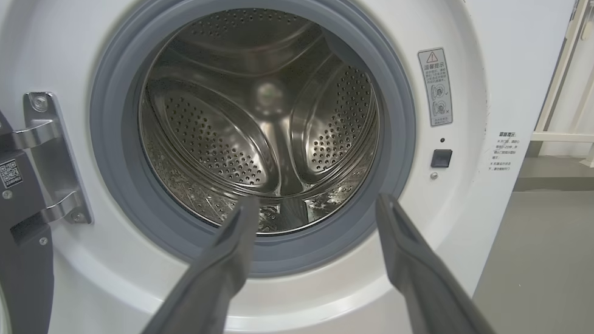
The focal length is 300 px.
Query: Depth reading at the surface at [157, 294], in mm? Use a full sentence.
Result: The surface at [157, 294] has a depth from the camera of 380 millimetres.
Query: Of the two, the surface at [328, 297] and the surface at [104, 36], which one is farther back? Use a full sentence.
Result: Looking at the surface at [328, 297] and the surface at [104, 36], the one further back is the surface at [328, 297].
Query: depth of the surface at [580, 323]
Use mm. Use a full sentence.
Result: Looking through the camera, the surface at [580, 323] is about 689 millimetres away.
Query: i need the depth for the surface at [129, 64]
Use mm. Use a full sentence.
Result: In this image, the depth of the surface at [129, 64] is roughly 279 millimetres.
